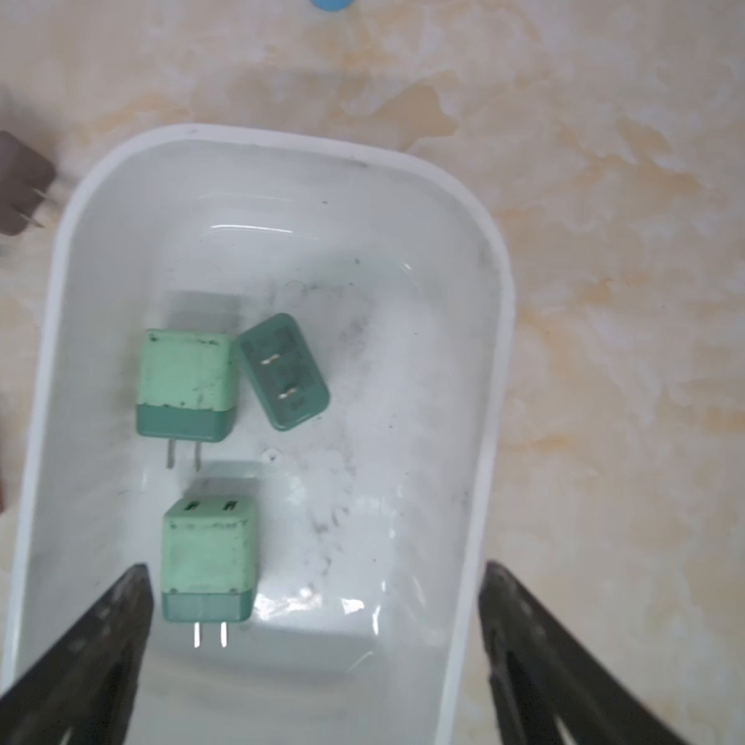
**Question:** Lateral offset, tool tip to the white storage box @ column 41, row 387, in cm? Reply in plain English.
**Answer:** The left/right gap between the gripper fingers and the white storage box @ column 41, row 387 measures 10.2 centimeters left.

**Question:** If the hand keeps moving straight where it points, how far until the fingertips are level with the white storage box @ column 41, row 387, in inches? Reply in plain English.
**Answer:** For the fingertips to be even with the white storage box @ column 41, row 387, the arm must advance 2.7 inches.

